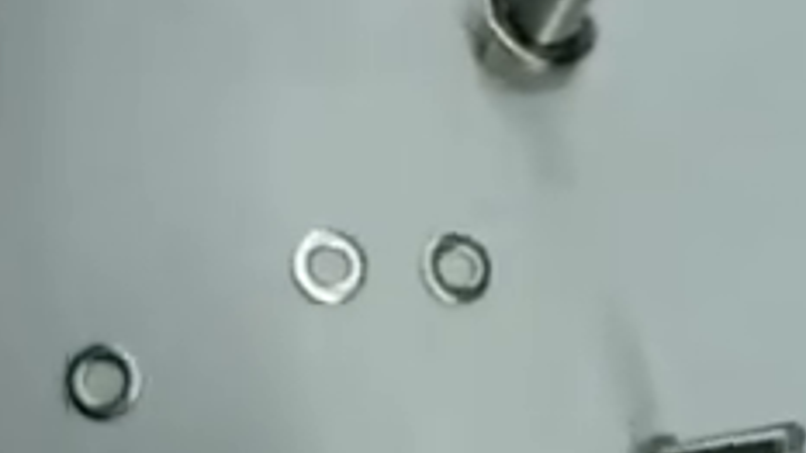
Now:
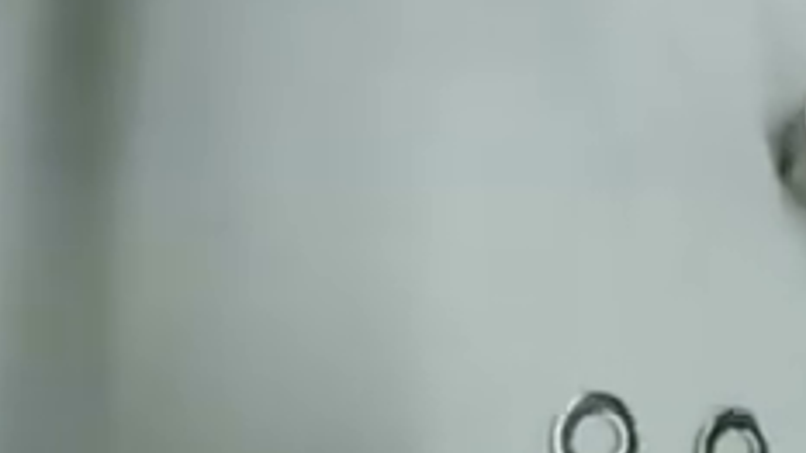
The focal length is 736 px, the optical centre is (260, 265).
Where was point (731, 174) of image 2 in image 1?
[430, 62]
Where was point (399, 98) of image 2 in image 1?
[154, 48]
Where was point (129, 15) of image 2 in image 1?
out of view
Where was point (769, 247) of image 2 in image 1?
[470, 111]
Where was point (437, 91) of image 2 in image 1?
[182, 39]
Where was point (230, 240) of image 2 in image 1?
[37, 164]
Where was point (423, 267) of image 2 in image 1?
[178, 161]
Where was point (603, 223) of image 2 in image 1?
[318, 111]
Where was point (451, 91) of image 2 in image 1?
[193, 38]
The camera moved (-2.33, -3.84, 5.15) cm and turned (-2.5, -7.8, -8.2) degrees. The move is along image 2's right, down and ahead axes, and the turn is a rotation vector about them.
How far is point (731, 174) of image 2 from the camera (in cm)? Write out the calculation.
In image 1: (430, 62)
Lens distortion: too large to triangulate
Depth ≈ 14.7 cm
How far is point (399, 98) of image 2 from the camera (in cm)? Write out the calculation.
In image 1: (154, 48)
Lens distortion: too large to triangulate
Depth ≈ 15.7 cm
